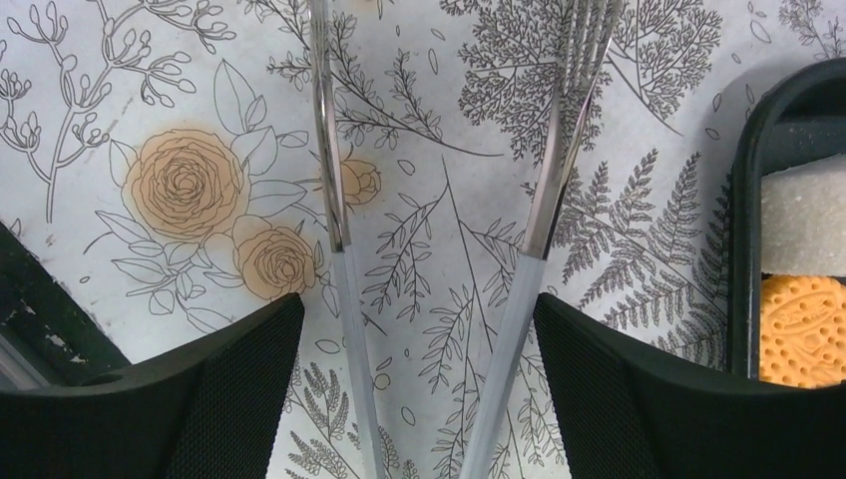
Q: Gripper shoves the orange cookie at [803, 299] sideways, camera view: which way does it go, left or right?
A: right
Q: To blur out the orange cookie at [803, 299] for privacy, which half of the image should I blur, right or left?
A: right
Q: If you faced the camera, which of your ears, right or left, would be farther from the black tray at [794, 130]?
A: right
